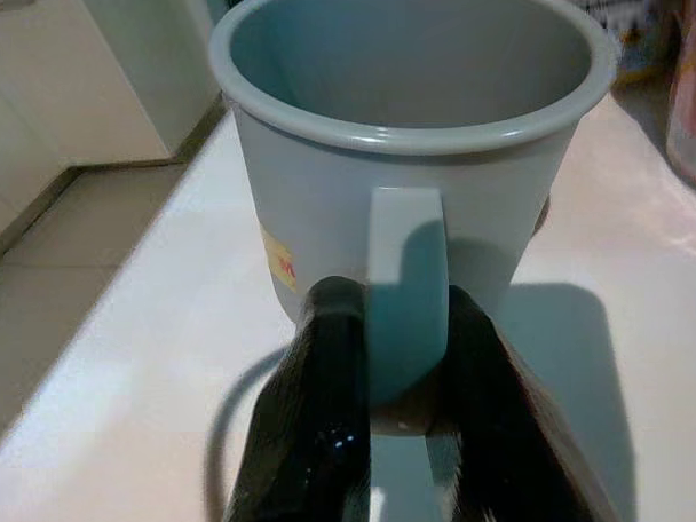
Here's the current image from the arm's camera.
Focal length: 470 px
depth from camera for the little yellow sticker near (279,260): 127mm
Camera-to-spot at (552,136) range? 83mm
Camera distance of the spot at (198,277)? 197mm
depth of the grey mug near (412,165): 78mm
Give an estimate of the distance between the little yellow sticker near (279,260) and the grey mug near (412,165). 59mm
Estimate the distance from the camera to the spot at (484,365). 64mm
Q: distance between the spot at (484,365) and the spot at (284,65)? 101mm
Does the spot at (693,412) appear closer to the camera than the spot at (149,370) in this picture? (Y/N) Y
